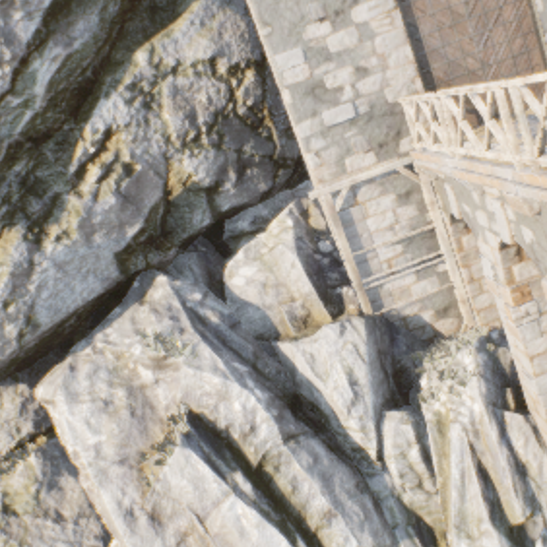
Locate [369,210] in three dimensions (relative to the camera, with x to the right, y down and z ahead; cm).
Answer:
(230, -147, 1421)

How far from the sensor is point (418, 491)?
1323cm

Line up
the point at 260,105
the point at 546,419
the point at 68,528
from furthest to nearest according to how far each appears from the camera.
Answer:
the point at 260,105
the point at 68,528
the point at 546,419

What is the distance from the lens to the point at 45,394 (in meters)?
14.6

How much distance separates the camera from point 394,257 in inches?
570

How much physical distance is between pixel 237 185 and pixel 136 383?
203 inches

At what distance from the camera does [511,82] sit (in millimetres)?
6955

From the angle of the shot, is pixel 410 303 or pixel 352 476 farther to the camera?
pixel 410 303

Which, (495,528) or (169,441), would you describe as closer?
(495,528)

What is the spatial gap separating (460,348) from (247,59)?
8474mm

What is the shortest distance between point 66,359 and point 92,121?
5.35m

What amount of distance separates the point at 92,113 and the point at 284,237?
5.21 meters

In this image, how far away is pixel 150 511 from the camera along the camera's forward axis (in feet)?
43.4

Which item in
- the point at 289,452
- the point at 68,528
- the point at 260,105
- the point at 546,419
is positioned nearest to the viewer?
the point at 546,419

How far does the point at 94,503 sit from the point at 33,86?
8.94m

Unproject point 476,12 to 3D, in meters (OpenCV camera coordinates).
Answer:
(4.61, -5.87, 13.38)

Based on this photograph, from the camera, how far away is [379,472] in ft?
44.1

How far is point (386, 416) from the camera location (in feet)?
44.9

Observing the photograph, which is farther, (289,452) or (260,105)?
(260,105)

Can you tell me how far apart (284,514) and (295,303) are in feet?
15.2

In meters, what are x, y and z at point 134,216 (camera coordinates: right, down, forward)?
(-3.06, -1.31, 14.49)

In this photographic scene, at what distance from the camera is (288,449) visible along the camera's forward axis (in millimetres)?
12961

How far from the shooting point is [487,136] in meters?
8.51
